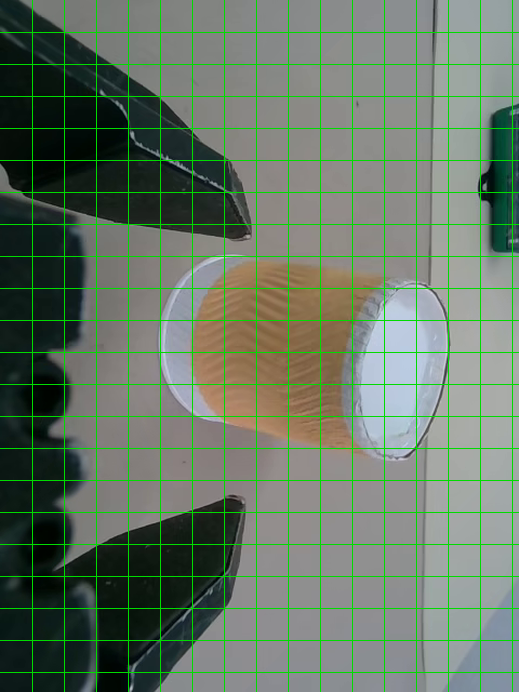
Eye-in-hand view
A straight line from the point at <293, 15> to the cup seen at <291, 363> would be 167 mm long.
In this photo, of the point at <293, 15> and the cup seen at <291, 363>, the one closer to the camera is the cup seen at <291, 363>.
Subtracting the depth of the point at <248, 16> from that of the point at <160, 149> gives -118 mm.
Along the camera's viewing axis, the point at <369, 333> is 132 mm out.
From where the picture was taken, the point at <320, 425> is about 146 mm away.
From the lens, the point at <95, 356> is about 155 mm away.
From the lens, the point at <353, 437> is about 143 mm away.
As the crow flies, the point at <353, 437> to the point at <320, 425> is 12 mm.
